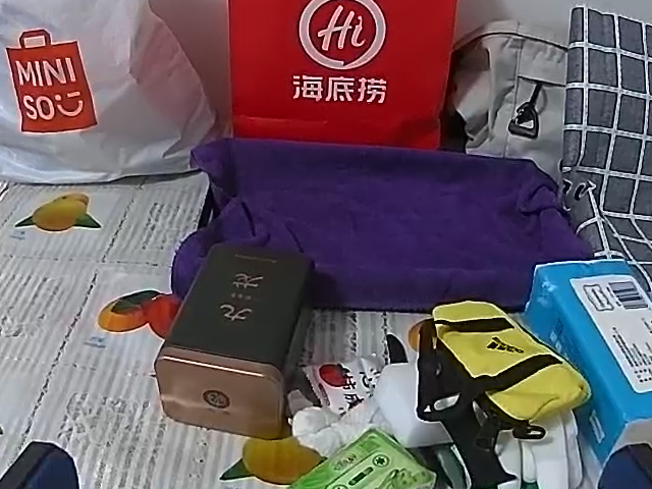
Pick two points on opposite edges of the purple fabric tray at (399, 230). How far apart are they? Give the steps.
Actual size ~ 34.7 cm
Opposite edges: (205, 218), (583, 242)
Apparent size = sqrt((583 - 205)**2 + (242 - 218)**2) = 379 px
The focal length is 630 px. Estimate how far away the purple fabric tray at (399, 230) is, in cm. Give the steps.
Distance from the camera = focal length * actual size / apparent size = 630 * 34.7 / 379 = 57.7 cm
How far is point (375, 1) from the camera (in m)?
0.572
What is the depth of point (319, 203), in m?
0.616
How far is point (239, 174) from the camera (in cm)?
62.5
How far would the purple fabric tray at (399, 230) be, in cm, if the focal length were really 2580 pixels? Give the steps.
Distance from the camera = focal length * actual size / apparent size = 2580 * 34.7 / 379 = 236.2 cm
